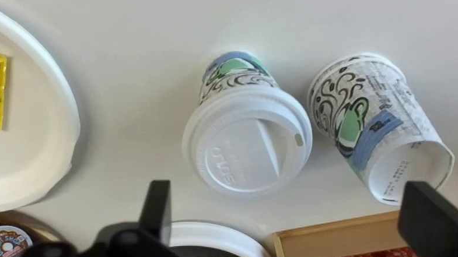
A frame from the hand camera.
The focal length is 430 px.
Q1. Suppose the picture is spun 180°: on which side of the cup does the lid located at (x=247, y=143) land, left or right?
(A) right (B) left
A1. (A) right

Q2. Where, right or left, would the cup be in a top-bottom flipped copy of the picture?
(A) right (B) left
A2. (A) right

